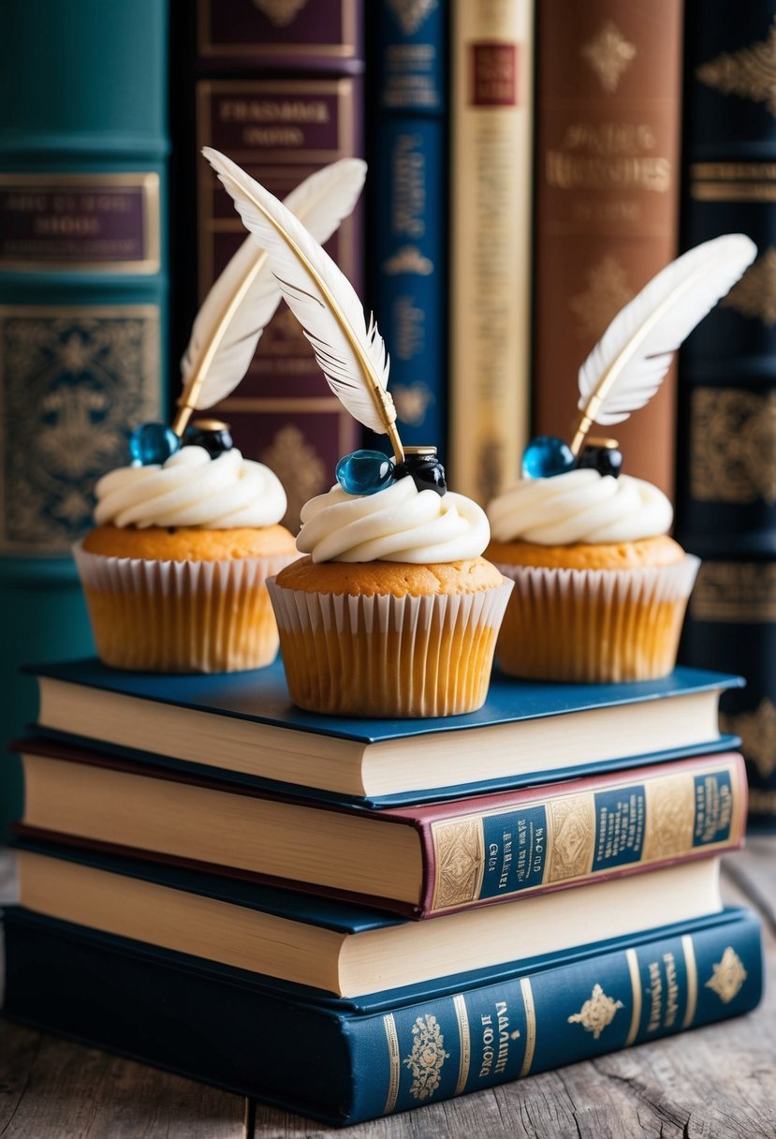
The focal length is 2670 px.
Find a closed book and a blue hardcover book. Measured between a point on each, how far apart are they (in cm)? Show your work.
Closed book: at (390, 836), depth: about 72.7 cm
Blue hardcover book: at (383, 745), depth: about 72.7 cm
Gap in the image plane: about 2.5 cm
Depth gap = 72.7 - 72.7 = 0.0 cm
Distance = sqrt(gap in the image plane^2 + depth gap^2) = sqrt(2.5^2 + 0.0^2) = 2.5 cm
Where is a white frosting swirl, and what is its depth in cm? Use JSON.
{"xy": [193, 492], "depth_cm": 82.1}
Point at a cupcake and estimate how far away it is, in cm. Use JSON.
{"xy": [390, 602], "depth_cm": 74.5}
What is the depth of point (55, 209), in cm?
99.8
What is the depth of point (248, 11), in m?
0.983
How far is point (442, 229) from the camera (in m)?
1.019
